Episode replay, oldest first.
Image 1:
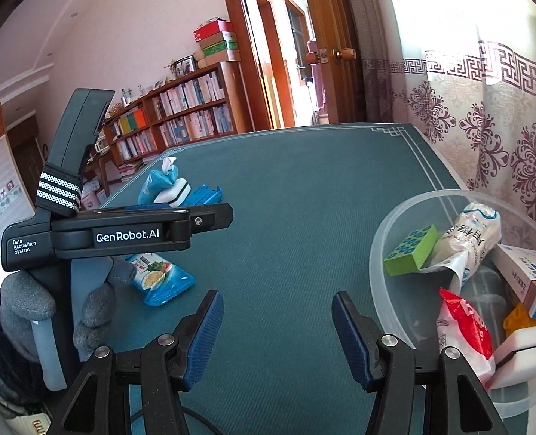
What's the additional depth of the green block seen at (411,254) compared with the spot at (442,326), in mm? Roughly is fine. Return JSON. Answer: {"answer_mm": 41}
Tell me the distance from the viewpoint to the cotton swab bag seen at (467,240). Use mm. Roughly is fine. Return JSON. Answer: {"answer_mm": 124}
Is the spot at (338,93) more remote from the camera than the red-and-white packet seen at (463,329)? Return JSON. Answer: {"answer": true}
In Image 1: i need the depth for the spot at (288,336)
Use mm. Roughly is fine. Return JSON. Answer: {"answer_mm": 155}
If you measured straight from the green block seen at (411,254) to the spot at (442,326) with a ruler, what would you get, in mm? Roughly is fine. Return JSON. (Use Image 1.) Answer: {"answer_mm": 57}
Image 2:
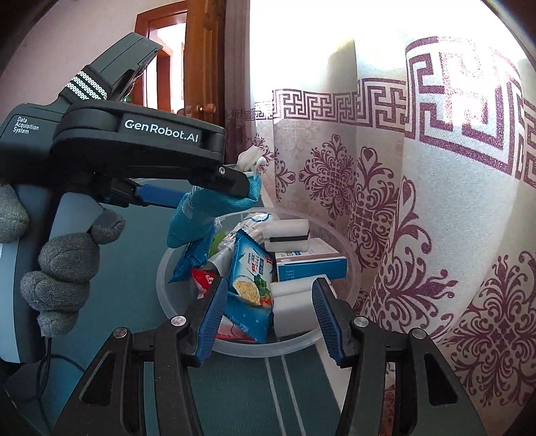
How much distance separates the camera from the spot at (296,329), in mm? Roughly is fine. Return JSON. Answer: {"answer_mm": 159}
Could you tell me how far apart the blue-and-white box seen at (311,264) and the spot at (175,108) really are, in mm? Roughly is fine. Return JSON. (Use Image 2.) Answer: {"answer_mm": 3082}
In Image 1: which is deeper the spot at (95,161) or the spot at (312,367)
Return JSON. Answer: {"answer": "spot at (95,161)"}
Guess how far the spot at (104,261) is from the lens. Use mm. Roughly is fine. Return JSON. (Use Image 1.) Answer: {"answer_mm": 134}
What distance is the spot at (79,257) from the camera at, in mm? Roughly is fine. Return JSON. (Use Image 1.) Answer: {"answer_mm": 85}
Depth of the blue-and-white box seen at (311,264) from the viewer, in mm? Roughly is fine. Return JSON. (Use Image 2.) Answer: {"answer_mm": 174}
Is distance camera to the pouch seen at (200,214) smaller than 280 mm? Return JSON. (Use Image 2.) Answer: {"answer": true}
